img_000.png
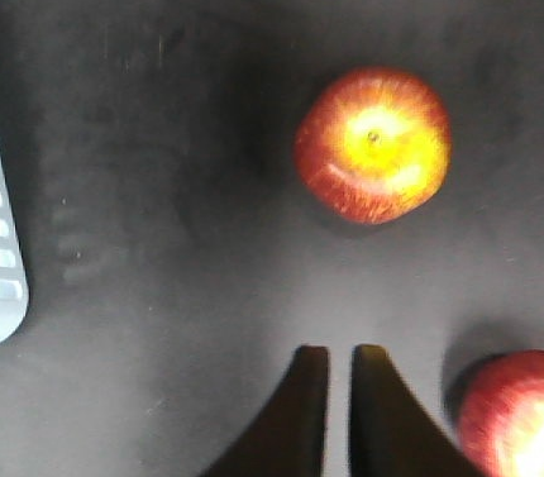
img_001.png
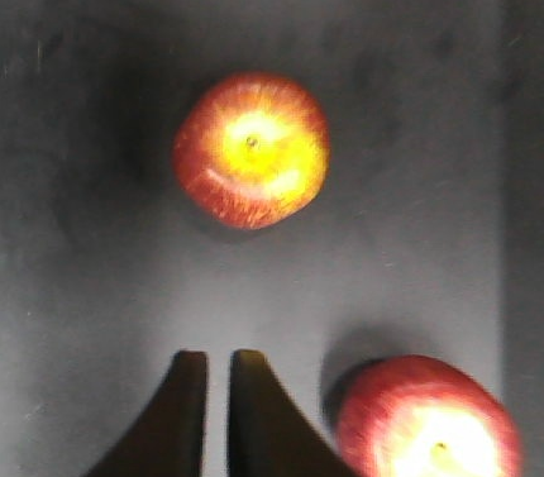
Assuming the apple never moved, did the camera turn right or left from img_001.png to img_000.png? left
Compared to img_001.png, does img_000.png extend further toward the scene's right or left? left
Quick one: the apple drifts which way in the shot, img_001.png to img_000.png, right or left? right
